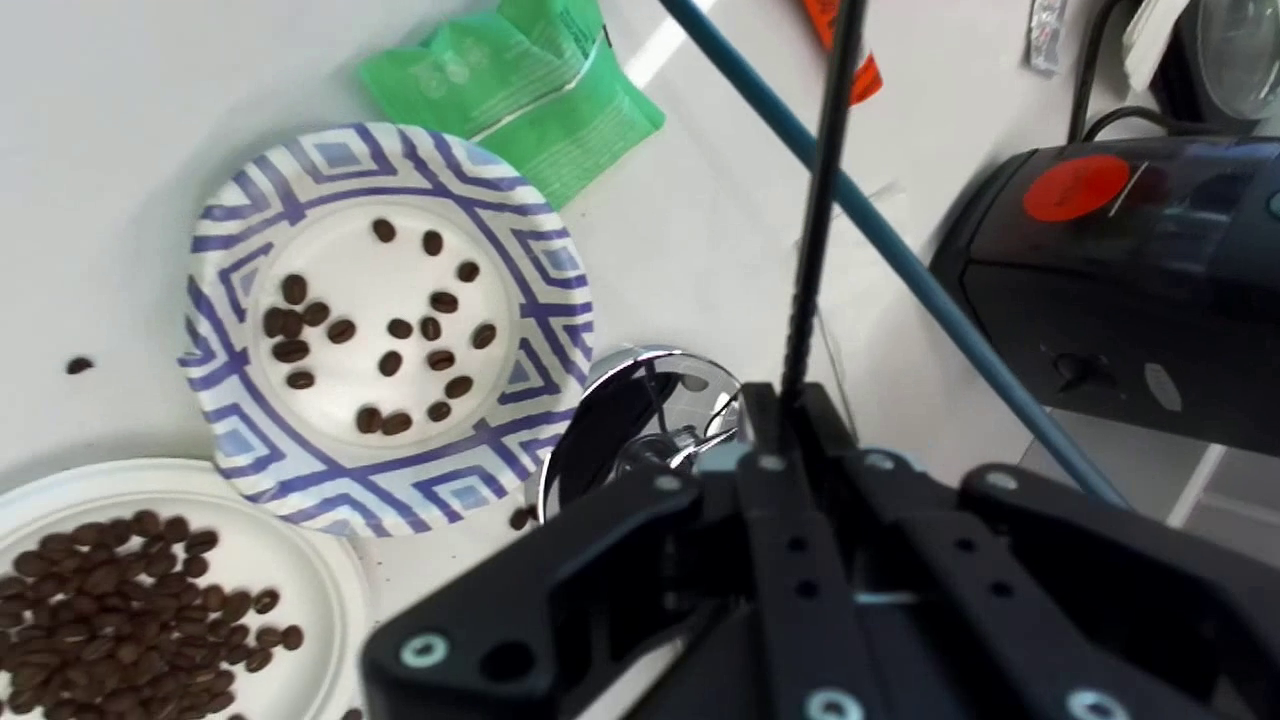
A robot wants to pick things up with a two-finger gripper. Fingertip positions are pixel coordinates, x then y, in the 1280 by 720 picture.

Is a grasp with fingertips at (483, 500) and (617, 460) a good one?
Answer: No

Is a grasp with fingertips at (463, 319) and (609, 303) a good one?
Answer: Yes

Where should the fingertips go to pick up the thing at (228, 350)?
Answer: [[452, 248], [517, 157]]

